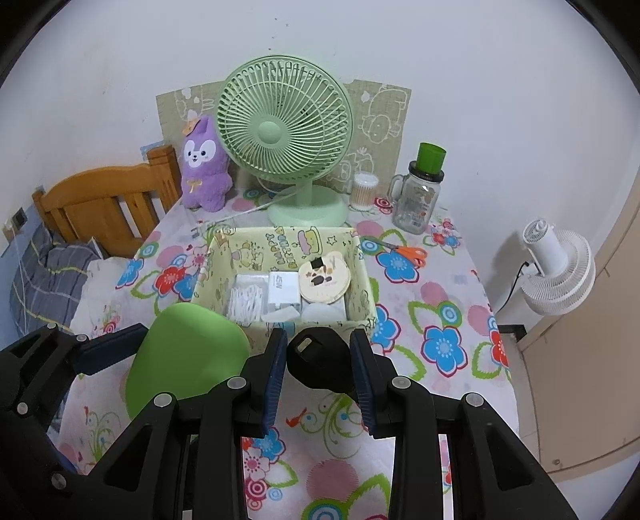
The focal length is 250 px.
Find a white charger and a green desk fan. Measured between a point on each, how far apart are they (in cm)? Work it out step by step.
White charger: at (280, 286), depth ≈ 34.1 cm
Green desk fan: at (286, 136), depth ≈ 29.4 cm
Difference in the image plane ≈ 20.3 cm
Depth difference = 34.1 - 29.4 = 4.7 cm
Distance = sqrt(difference in the image plane^2 + depth difference^2) = sqrt(20.3^2 + 4.7^2) = 20.8 cm
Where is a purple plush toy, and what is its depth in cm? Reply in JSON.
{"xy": [204, 164], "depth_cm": 45.0}
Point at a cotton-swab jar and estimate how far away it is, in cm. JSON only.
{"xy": [363, 191], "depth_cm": 49.9}
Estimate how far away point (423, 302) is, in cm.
37.3
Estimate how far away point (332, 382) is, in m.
0.11
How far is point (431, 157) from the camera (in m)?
0.37
